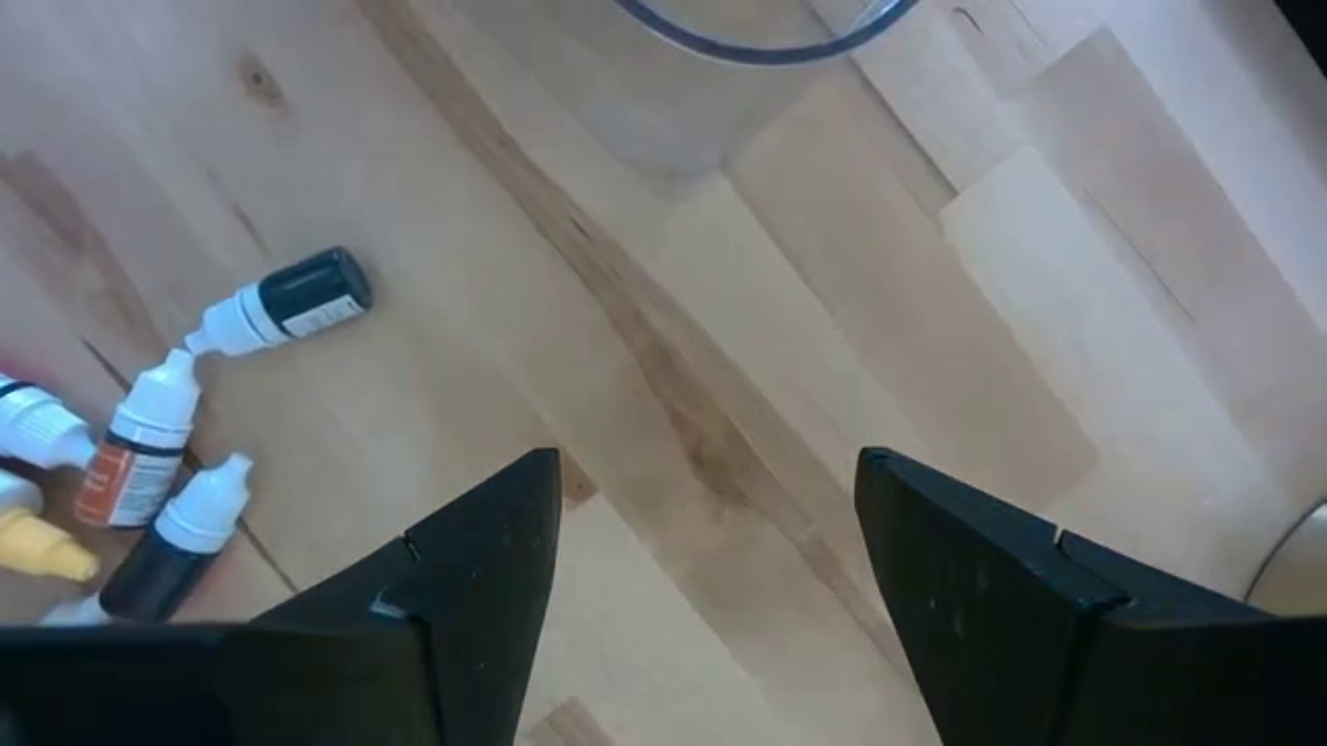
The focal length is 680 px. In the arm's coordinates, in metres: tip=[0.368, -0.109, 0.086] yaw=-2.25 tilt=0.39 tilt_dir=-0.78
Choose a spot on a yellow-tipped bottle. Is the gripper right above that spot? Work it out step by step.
Yellow-tipped bottle: at (38, 550)
Spot straight below the gripper: (684, 442)
Error right in the picture: about -0.166 m
Error up in the picture: about -0.025 m
Picture right, in the arm's axes = (cos(yaw), sin(yaw)) = (cos(-2.25), sin(-2.25)) = (-0.628, -0.778)
Picture up, in the arm's axes = (-sin(yaw), cos(yaw)) = (0.778, -0.628)
Move = error right * picture right + error up * picture up = -0.166 * (-0.628, -0.778) + (-0.025) * (0.778, -0.628) = (0.085, 0.145) m
Target = tip + move = (0.368, -0.109) + (0.085, 0.145) = (0.453, 0.036) m
Length of the move = sqrt(0.085^2 + 0.145^2) = 0.168 m
Lined up (within 0.02 m)? 0.168 >= 0.02, so no
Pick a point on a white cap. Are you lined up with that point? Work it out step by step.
White cap: at (200, 517)
Spot straight below the gripper: (684, 442)
Error right in the picture: about -0.131 m
Error up in the picture: about -0.018 m
Picture right, in the arm's axes = (cos(yaw), sin(yaw)) = (cos(-2.25), sin(-2.25)) = (-0.628, -0.778)
Picture up, in the arm's axes = (-sin(yaw), cos(yaw)) = (0.778, -0.628)
Move = error right * picture right + error up * picture up = -0.131 * (-0.628, -0.778) + (-0.018) * (0.778, -0.628) = (0.068, 0.113) m
Target = tip + move = (0.368, -0.109) + (0.068, 0.113) = (0.436, 0.004) m
Length of the move = sqrt(0.068^2 + 0.113^2) = 0.132 m
Lined up (within 0.02 m)? 0.132 >= 0.02, so no
